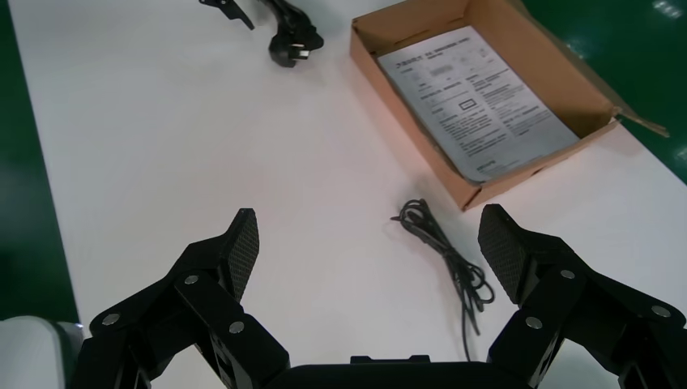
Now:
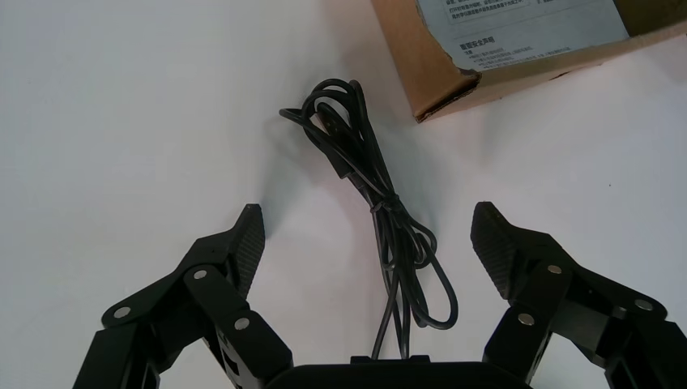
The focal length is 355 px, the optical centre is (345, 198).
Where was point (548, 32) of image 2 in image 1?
[527, 149]
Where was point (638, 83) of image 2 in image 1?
[602, 163]
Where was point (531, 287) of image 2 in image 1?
on the gripper
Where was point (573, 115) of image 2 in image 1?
[559, 190]
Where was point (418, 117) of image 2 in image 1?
[462, 209]
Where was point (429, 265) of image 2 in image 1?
[487, 289]
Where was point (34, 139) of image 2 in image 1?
[288, 248]
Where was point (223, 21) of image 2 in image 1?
[355, 183]
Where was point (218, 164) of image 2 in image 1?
[364, 248]
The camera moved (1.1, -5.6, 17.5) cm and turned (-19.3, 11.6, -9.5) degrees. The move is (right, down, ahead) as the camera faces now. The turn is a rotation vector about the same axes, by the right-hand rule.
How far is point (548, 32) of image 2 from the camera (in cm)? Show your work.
Same point in image 1: (527, 149)
Lens distortion: small
Without the rotation = (527, 149) rotated by (19.3, -11.6, 9.5) degrees = (471, 53)
Parallax in x = 471 − 548 = -77 px
Pixels from centre = 471 − 345 = 126 px
Depth = (focal length × move right − pixels from centre × move ahead) ÷ parallax = (355 × 1.1 − 126 × 17.5) ÷ (-77) = (390.5 − 2205) ÷ (-77) = -1814.5 ÷ (-77) = 23.6 cm
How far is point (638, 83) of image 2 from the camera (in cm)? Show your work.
Same point in image 1: (602, 163)
Lens distortion: small
Without the rotation = (602, 163) rotated by (19.3, -11.6, 9.5) degrees = (530, 83)
Parallax in x = 530 − 638 = -108 px
Pixels from centre = 530 − 345 = 185 px
Depth = (focal length × move right − pixels from centre × move ahead) ÷ parallax = (355 × 1.1 − 185 × 17.5) ÷ (-108) = (390.5 − 3237.5) ÷ (-108) = -2847 ÷ (-108) = 26.4 cm
